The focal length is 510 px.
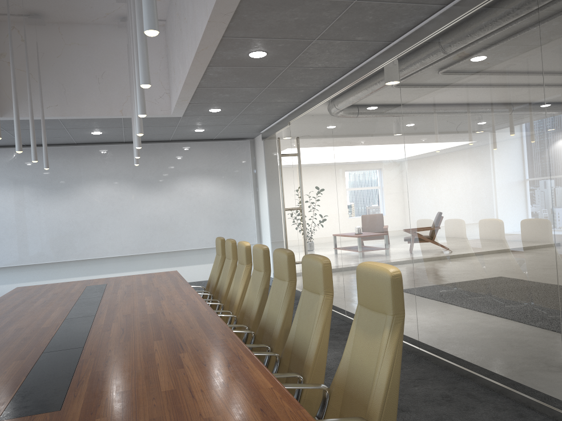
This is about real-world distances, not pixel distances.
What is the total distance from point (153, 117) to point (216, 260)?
303cm

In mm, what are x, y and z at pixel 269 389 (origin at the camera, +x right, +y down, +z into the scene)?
(-55, 852, 2402)

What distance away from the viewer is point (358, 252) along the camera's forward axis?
6.97 metres

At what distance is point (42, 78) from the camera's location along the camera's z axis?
318 inches

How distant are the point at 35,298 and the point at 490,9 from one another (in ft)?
18.8

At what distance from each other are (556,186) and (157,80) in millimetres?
6717

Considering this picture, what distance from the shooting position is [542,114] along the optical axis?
3.74 m

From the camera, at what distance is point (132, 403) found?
237 centimetres

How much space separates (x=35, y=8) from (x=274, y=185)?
5342 mm

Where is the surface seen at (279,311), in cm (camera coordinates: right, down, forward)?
(-1, 82, 414)

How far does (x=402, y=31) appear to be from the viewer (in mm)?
5283

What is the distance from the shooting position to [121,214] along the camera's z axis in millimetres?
11238

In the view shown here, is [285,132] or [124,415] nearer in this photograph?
[124,415]

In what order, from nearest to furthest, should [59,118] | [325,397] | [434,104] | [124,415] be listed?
1. [124,415]
2. [325,397]
3. [434,104]
4. [59,118]

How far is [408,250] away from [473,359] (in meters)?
1.42

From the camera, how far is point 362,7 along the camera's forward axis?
454 centimetres

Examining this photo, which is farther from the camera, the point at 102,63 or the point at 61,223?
the point at 61,223

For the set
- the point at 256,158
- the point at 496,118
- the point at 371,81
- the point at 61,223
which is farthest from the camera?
the point at 256,158

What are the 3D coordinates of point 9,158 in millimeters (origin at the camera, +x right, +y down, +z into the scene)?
(-5664, -1093, 10630)

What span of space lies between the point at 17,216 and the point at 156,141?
3.32 metres

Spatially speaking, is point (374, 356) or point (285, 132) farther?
point (285, 132)

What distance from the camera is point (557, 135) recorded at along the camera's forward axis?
11.9 ft

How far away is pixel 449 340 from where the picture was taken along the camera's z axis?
5.07 m
